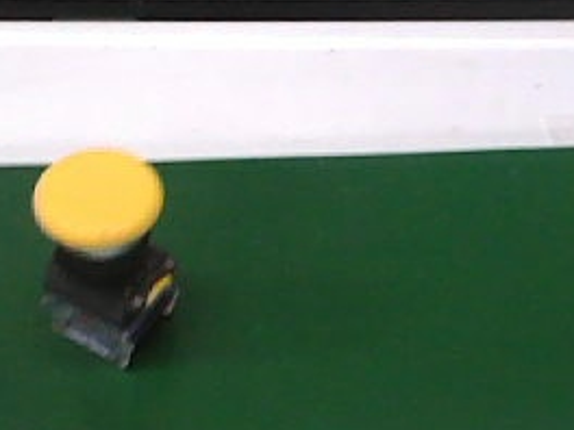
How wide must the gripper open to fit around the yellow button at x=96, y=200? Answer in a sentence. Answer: From the image, the width of the yellow button at x=96, y=200 is estimated at 3.7 cm.
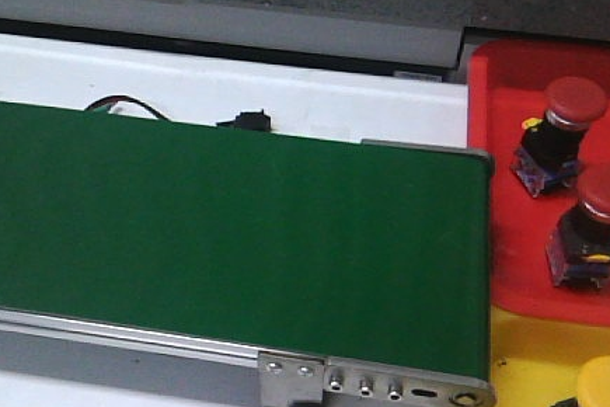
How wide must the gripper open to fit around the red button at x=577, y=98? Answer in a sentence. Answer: From the image, the width of the red button at x=577, y=98 is estimated at 3.4 cm.
